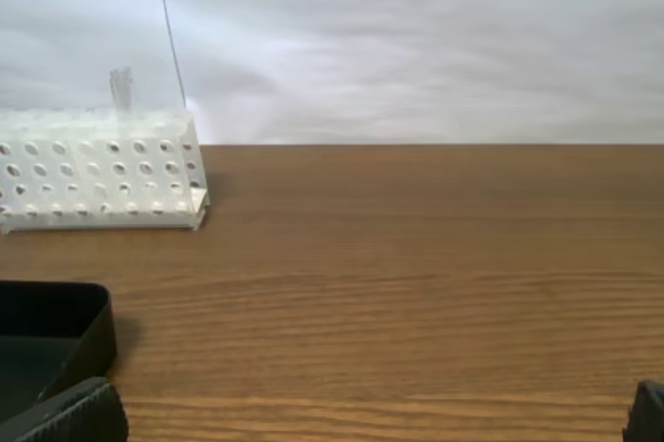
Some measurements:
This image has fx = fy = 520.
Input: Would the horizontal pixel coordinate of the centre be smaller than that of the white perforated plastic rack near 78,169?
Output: No.
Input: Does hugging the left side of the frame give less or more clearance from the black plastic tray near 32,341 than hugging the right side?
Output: Less.
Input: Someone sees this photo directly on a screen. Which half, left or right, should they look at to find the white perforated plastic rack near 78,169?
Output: Left.
